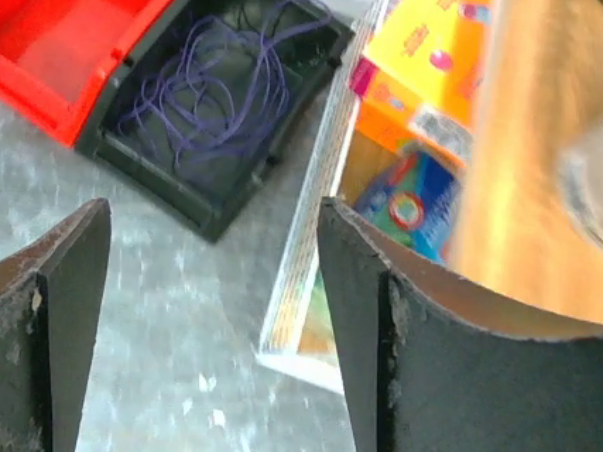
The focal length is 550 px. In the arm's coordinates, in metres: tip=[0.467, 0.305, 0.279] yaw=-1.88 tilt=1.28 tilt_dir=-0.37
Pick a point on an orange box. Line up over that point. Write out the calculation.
Orange box: at (418, 71)
Going straight down, the gripper lands at: (144, 311)
Gap right in the picture ~ 0.150 m
Gap up in the picture ~ 0.127 m
Picture right, in the arm's axes = (cos(yaw), sin(yaw)) = (cos(-1.88), sin(-1.88)) = (-0.304, -0.953)
Picture up, in the arm's axes = (-sin(yaw), cos(yaw)) = (0.953, -0.304)
Move = gap right * picture right + gap up * picture up = 0.150 * (-0.304, -0.953) + 0.127 * (0.953, -0.304) = (0.075, -0.182) m
Target = tip + move = (0.467, 0.305) + (0.075, -0.182) = (0.542, 0.123) m
Length of the move = sqrt(0.075**2 + (-0.182)**2) = 0.197 m
Lined up before moving (within 0.02 m)? 0.197 >= 0.02, so no
